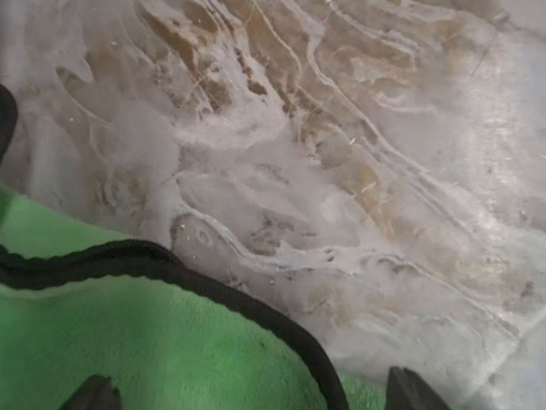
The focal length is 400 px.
Q1. Range to pixel (369, 393) (m)?
A1. 0.161

Q2. Give me the range from the camera to pixel (445, 255). (in m)
A2. 0.162

Q3. Give the depth of pixel (267, 195) relative to the camera. (in m)
A3. 0.171

Q4. What's the depth to pixel (249, 69) (m)?
A4. 0.173

Q5. What's the range from the camera to pixel (365, 186) (m)?
A5. 0.166

